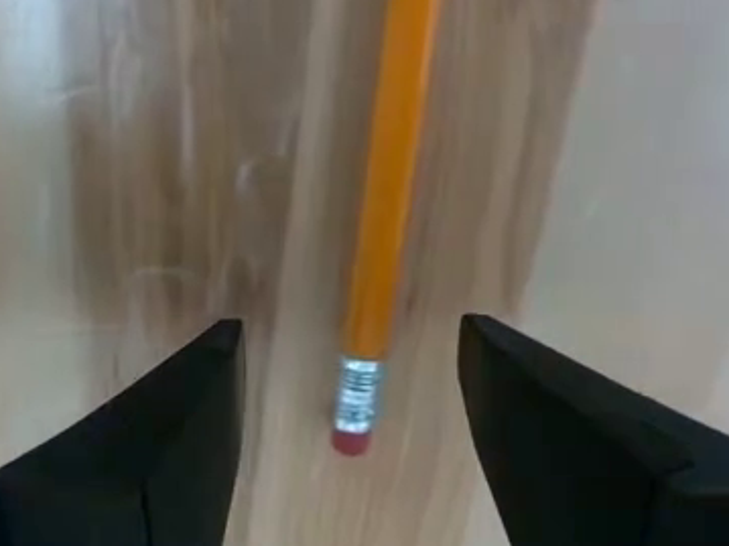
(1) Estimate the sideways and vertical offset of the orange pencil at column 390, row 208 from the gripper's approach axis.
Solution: 0.6 centimeters right, 2.3 centimeters up
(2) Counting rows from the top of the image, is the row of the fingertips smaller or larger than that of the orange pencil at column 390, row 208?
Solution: larger
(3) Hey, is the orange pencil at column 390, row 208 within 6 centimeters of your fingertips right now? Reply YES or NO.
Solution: YES
